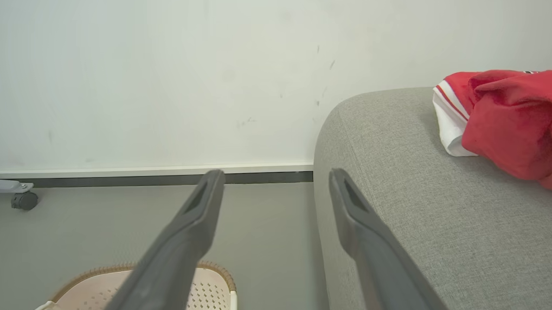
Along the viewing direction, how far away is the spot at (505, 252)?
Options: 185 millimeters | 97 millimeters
185 millimeters
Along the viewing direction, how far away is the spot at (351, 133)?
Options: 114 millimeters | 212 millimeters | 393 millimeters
393 millimeters
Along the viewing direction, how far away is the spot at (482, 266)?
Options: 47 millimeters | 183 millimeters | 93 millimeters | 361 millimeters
183 millimeters
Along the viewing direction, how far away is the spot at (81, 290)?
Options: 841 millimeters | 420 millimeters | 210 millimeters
420 millimeters
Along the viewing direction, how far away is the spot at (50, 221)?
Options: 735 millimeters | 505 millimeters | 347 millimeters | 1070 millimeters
735 millimeters
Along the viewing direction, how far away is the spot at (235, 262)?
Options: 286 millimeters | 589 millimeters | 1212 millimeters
589 millimeters
